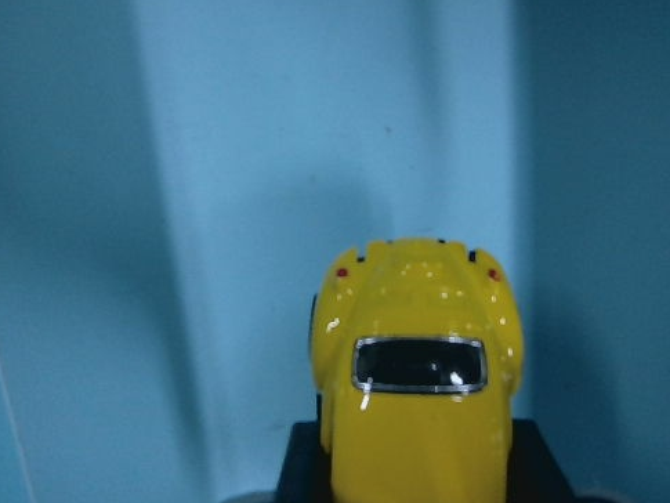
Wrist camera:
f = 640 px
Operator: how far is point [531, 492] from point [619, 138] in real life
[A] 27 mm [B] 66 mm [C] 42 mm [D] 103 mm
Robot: [D]
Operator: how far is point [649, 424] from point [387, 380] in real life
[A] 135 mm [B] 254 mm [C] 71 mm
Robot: [A]
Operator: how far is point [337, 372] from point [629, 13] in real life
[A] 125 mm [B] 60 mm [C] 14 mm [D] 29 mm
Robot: [A]
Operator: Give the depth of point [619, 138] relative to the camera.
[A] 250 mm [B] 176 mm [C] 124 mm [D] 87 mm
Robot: [B]
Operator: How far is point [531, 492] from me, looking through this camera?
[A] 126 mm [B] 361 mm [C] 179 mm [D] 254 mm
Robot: [A]
